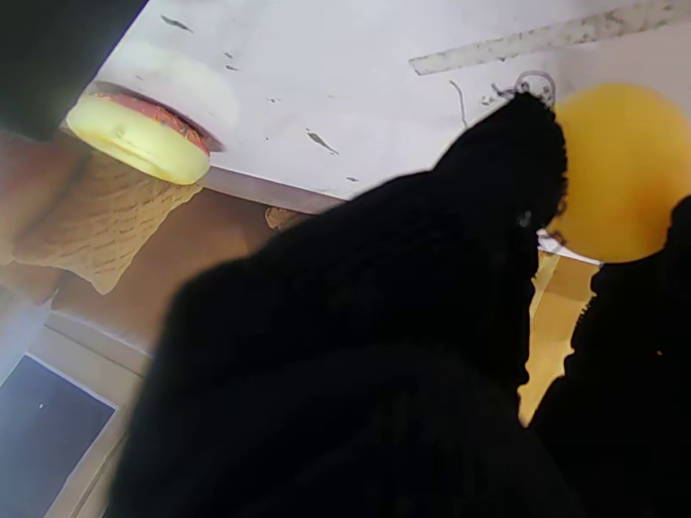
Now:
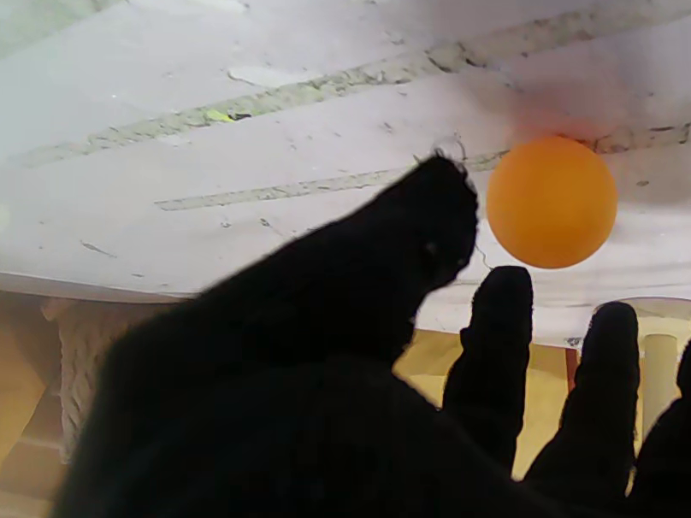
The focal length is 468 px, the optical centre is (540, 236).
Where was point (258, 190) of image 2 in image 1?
[578, 18]
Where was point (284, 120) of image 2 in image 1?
out of view
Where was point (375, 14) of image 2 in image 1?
out of view
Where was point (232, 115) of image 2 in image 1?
out of view
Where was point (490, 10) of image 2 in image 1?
out of view
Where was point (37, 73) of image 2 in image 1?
out of view
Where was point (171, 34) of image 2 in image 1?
out of view
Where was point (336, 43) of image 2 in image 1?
out of view
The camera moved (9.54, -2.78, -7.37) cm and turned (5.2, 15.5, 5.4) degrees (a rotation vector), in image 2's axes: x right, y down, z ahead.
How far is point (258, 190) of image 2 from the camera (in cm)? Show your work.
Match in image 1: (578, 18)
Lens distortion: small
Without the rotation = (578, 18) rotated by (-5.2, -15.5, -5.4) degrees = (433, 67)
Disparity in x = 433 − 258 = 175 px
Pixels from centre = 433 − 540 = -107 px
Depth = (focal length × move right − pixels from centre × move ahead) / disparity = (468 × 9.54 − (-107) × (-7.37)) / 175 = (4464.72 − 788.59) / 175 = 3676.13 / 175 = 21.0 cm
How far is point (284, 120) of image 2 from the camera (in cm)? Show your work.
Match in image 1: out of view, so can't triangulate
Estimated depth ≈ 15.7 cm
